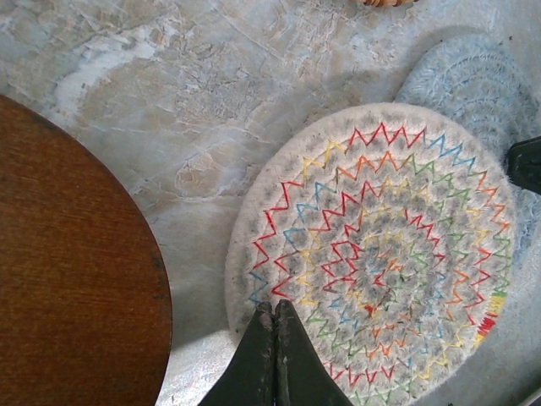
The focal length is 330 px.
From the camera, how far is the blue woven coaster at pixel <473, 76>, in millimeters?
131 millimeters
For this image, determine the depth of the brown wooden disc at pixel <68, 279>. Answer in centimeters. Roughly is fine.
7 centimeters
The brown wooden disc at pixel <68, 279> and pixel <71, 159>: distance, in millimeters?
25 millimeters
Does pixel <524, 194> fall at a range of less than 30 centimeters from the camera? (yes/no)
Yes
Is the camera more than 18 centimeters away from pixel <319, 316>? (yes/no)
No
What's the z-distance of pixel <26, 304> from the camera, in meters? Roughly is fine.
0.07 meters
